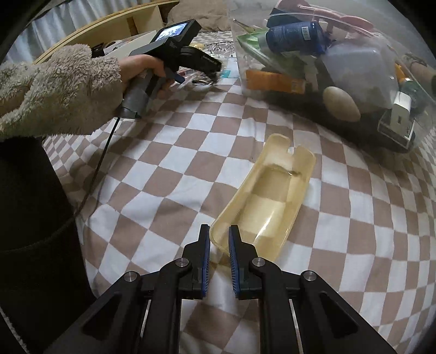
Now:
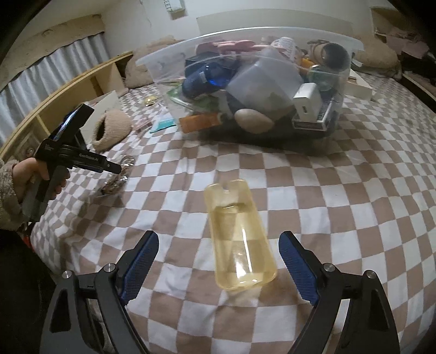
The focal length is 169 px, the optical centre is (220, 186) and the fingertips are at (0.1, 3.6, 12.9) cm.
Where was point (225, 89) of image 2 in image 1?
[318, 58]
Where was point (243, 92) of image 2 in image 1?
[342, 70]
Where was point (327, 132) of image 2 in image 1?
[406, 151]
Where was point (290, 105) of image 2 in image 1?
[386, 107]
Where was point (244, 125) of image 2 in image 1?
[330, 104]
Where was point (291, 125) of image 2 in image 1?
[375, 126]
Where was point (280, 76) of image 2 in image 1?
[389, 74]
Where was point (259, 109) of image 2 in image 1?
[351, 95]
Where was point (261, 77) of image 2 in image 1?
[373, 65]
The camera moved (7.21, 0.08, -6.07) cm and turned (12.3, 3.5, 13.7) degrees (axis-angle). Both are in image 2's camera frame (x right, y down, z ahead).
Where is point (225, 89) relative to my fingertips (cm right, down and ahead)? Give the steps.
Same point in image 1: (318, 58)
Lens distortion: too large to triangulate
Estimated depth ≈ 22.9 cm
Right of the camera ≈ 0.8 cm
Down from the camera ≈ -14.8 cm
Offset = (right, down, depth) - fingertips = (0.8, -14.8, 22.9) - (0.1, 3.6, 12.9) = (0.7, -18.4, 10.0) cm
Would closing now pinch that exact spot? no
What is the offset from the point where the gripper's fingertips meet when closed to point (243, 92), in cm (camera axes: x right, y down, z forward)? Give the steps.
Same point in image 1: (342, 70)
Lens distortion: too large to triangulate
Estimated depth ≈ 22.0 cm
Right of the camera ≈ 3.4 cm
Down from the camera ≈ -13.9 cm
Offset = (right, down, depth) - fingertips = (3.4, -13.9, 22.0) - (0.1, 3.6, 12.9) = (3.3, -17.5, 9.1) cm
Would closing now pinch that exact spot? no
